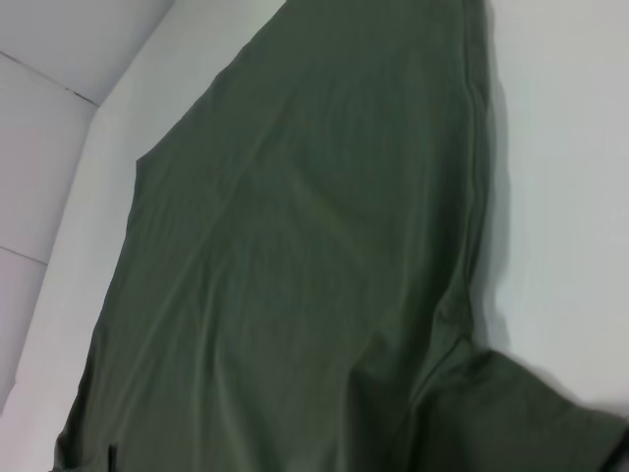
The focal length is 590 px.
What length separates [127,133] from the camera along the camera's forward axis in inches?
37.45

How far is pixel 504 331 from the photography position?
0.244 meters

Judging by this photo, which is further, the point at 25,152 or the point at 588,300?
the point at 25,152

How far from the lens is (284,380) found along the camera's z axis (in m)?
0.347

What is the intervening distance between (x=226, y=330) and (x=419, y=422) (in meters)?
0.208

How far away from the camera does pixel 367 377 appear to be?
275 millimetres

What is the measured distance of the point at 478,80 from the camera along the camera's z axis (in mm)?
319

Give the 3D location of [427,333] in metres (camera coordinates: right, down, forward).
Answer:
(0.048, 0.043, 0.267)

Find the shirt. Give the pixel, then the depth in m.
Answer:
(294, 275), 0.385 m

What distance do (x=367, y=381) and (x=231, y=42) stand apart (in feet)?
1.774

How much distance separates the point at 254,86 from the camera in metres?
0.587

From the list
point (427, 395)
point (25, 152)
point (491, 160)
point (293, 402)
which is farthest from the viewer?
point (25, 152)

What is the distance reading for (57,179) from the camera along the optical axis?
44.66 inches

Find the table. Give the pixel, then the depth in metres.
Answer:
(560, 147), 0.260 metres

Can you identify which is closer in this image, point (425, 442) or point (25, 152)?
point (425, 442)

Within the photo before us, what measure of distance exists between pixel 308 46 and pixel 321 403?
0.329m

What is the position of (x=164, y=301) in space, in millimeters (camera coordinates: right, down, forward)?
(-142, 57, 545)

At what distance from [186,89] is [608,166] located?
25.10 inches

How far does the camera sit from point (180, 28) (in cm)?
94.4
